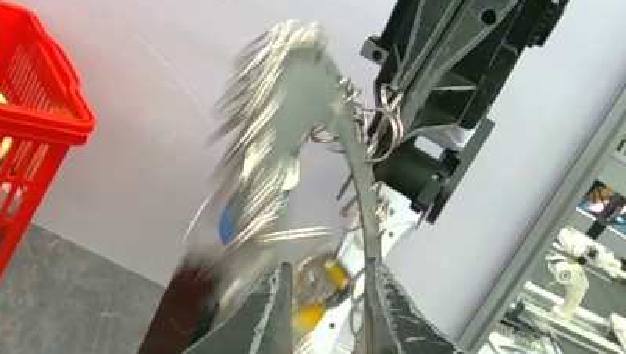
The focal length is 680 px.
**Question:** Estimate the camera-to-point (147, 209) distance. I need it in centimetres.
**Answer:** 91.6 centimeters

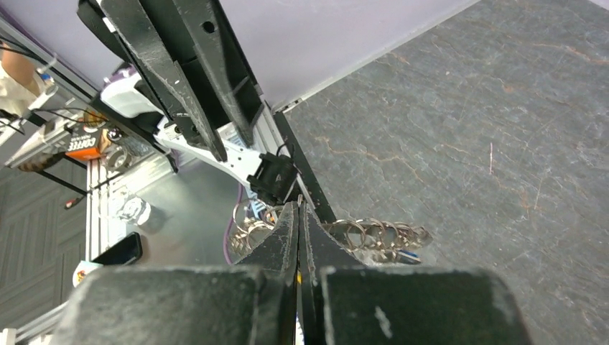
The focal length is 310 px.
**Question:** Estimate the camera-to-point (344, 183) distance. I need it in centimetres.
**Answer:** 65.3 centimeters

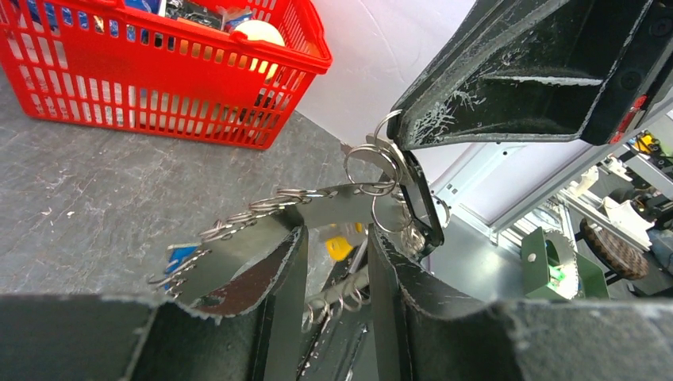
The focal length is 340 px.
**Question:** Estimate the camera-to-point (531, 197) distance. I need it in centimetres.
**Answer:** 79.1 centimeters

